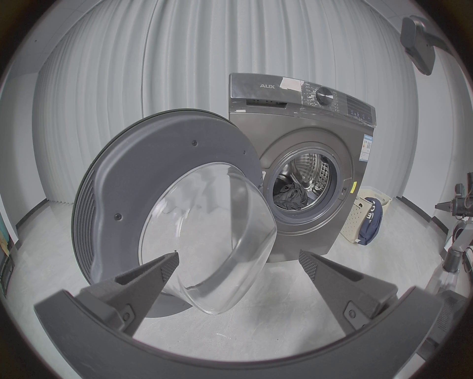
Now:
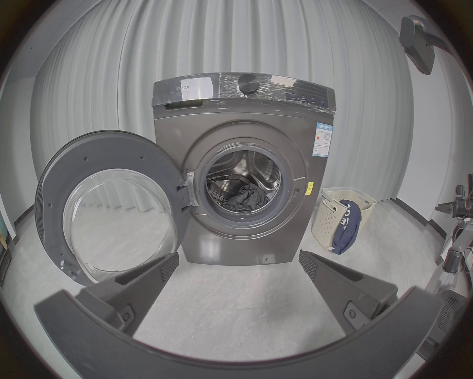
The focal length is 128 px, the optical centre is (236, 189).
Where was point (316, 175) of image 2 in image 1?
[359, 176]
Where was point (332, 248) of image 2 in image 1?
[359, 240]
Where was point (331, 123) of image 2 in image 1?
[372, 135]
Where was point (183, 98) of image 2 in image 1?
[268, 97]
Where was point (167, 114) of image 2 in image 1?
[249, 110]
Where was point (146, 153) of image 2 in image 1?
[247, 148]
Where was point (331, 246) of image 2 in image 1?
[357, 239]
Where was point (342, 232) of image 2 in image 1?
[367, 225]
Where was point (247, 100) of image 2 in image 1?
[323, 110]
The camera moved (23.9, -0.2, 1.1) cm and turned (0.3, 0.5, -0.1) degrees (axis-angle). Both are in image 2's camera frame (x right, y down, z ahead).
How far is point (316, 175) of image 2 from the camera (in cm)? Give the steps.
In image 1: (359, 176)
Lens distortion: too large to triangulate
Depth by eye ≈ 40.9 cm
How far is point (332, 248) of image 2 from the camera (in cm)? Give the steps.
In image 1: (359, 240)
Lens distortion: too large to triangulate
Depth by eye ≈ 59.5 cm
